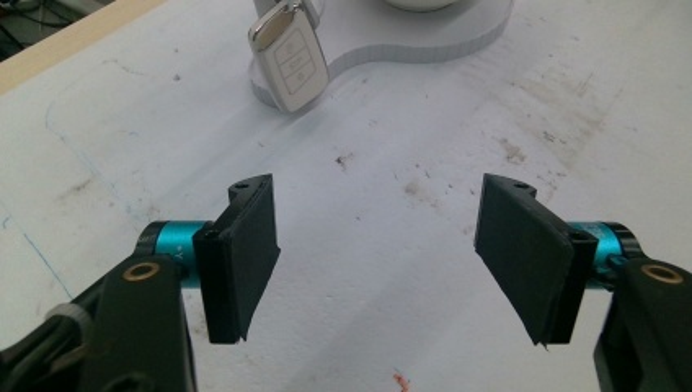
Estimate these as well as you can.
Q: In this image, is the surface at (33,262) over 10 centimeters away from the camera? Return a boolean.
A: true
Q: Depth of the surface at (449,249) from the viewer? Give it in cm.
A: 20.5
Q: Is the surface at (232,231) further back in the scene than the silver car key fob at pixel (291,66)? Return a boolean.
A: false
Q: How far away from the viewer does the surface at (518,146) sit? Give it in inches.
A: 9.4
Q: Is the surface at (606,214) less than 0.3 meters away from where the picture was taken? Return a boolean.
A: true
